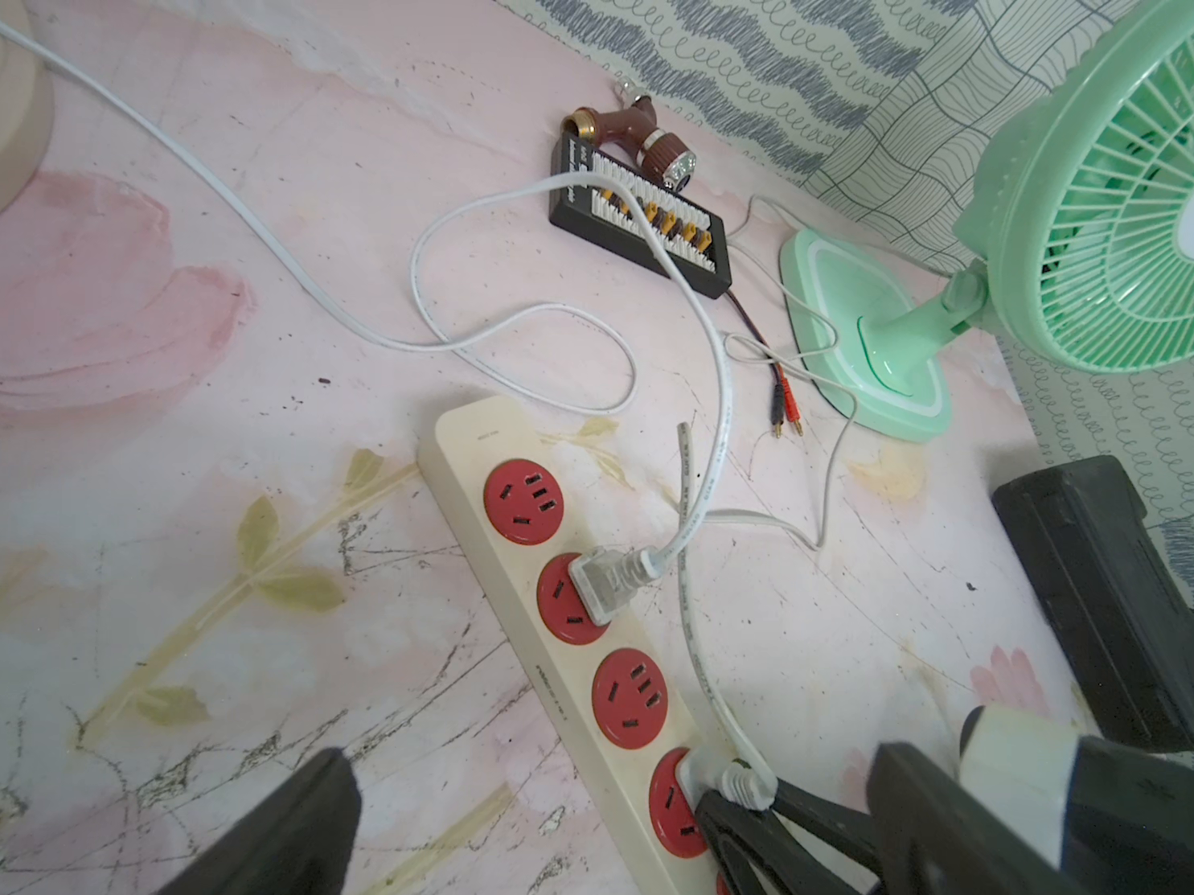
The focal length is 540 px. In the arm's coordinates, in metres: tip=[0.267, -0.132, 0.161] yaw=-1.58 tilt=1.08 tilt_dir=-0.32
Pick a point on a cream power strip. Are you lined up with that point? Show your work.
Cream power strip: pixel (617, 712)
Where the gripper would land if lowered straight down: (426, 795)
Gap right in the image ~ 0.065 m
Gap up in the image ~ 0.028 m
Image right, in the arm's axes = (cos(yaw), sin(yaw)) = (cos(-1.58), sin(-1.58)) = (-0.009, -1.000)
Image up, in the arm's axes = (-sin(yaw), cos(yaw)) = (1.000, -0.009)
Move = gap right * image right + gap up * image up = 0.065 * (-0.009, -1.000) + 0.028 * (1.000, -0.009) = (0.027, -0.065) m
Target = tip + move = (0.267, -0.132) + (0.027, -0.065) = (0.294, -0.197) m
Distance to move = sqrt(0.027**2 + (-0.065)**2) = 0.070 m
Lined up (within 0.02 m)? 0.070 >= 0.02, so no
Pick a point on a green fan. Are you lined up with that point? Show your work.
Green fan: pixel (1191, 178)
Where the gripper would land if lowered straight down: (426, 795)
Gap right in the image ~ 0.307 m
Gap up in the image ~ 0.267 m
Image right, in the arm's axes = (cos(yaw), sin(yaw)) = (cos(-1.58), sin(-1.58)) = (-0.009, -1.000)
Image up, in the arm's axes = (-sin(yaw), cos(yaw)) = (1.000, -0.009)
Move = gap right * image right + gap up * image up = 0.307 * (-0.009, -1.000) + 0.267 * (1.000, -0.009) = (0.264, -0.309) m
Target = tip + move = (0.267, -0.132) + (0.264, -0.309) = (0.531, -0.441) m
Distance to move = sqrt(0.264**2 + (-0.309)**2) = 0.406 m
Lined up (within 0.02 m)? 0.406 >= 0.02, so no
